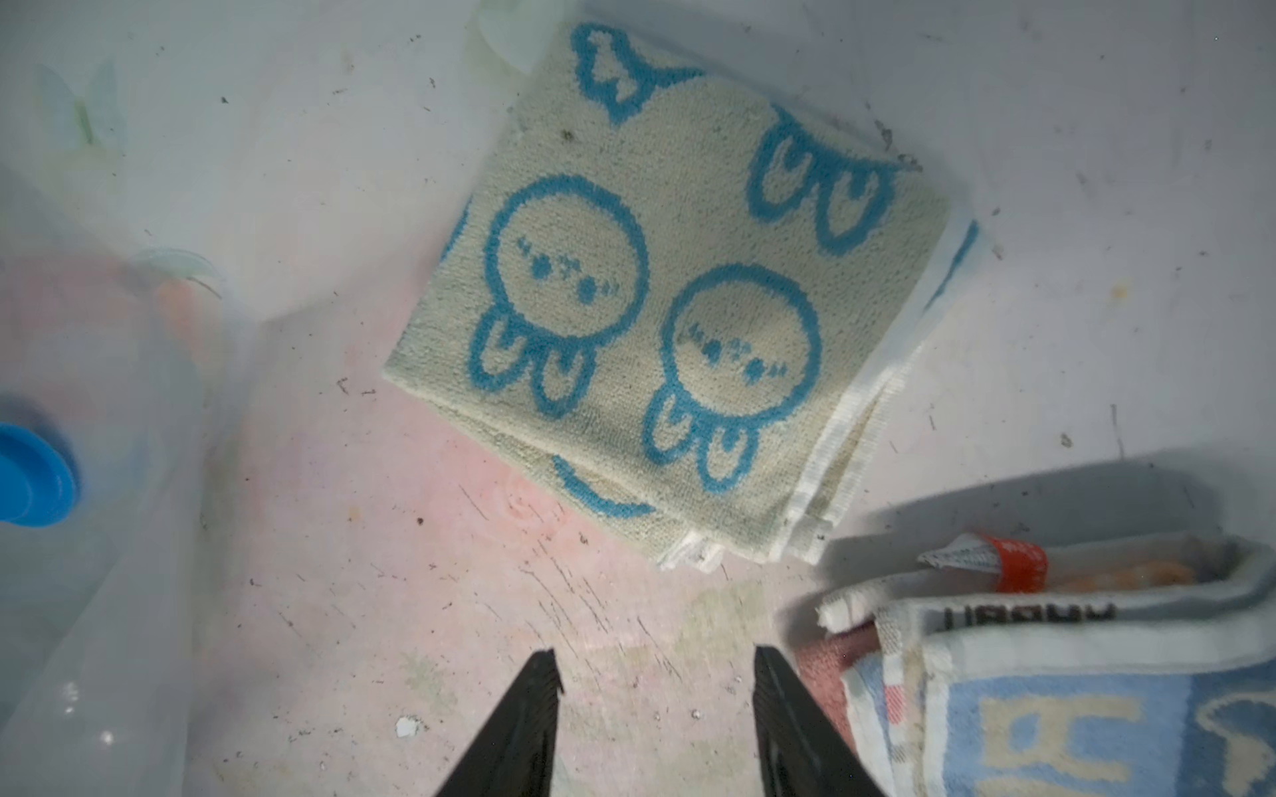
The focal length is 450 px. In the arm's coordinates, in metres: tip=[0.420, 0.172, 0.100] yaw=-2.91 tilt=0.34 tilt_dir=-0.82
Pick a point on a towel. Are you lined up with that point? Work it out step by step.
Towel: pixel (698, 275)
Spot straight below the gripper: (679, 531)
Gap right in the image ≈ 0.005 m
Gap up in the image ≈ 0.082 m
Image right, in the arm's axes = (cos(yaw), sin(yaw)) = (cos(-2.91), sin(-2.91)) = (-0.973, -0.230)
Image up, in the arm's axes = (-sin(yaw), cos(yaw)) = (0.230, -0.973)
Move = gap right × image right + gap up × image up = 0.005 × (-0.973, -0.230) + 0.082 × (0.230, -0.973) = (0.014, -0.081) m
Target = tip + move = (0.420, 0.172) + (0.014, -0.081) = (0.434, 0.091) m
Distance to move = √(0.014² + (-0.081)²) = 0.082 m
Lined up (within 0.02 m)? 0.082 ≥ 0.02, so no
